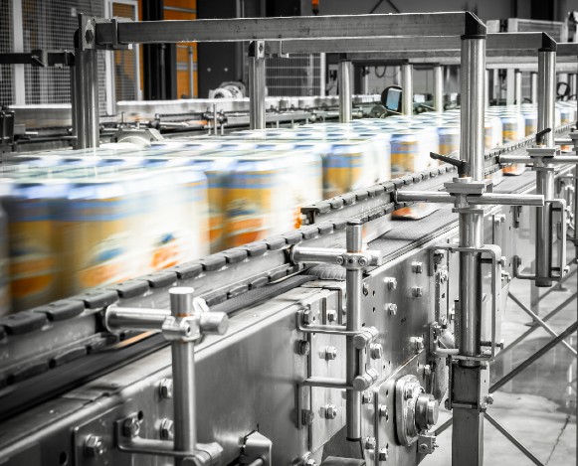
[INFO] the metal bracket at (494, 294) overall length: 0.20 m
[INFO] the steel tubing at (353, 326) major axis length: 0.30 m
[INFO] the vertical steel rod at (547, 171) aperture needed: 0.03 m
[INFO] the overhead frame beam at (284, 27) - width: 0.03 m
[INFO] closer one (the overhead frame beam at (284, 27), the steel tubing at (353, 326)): The steel tubing
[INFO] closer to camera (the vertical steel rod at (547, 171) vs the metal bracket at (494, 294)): The metal bracket
